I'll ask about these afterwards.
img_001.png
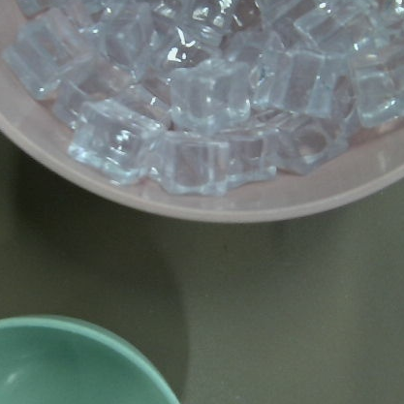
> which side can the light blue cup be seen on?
left
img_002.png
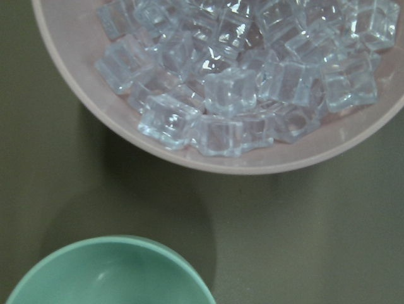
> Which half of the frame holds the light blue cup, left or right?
left
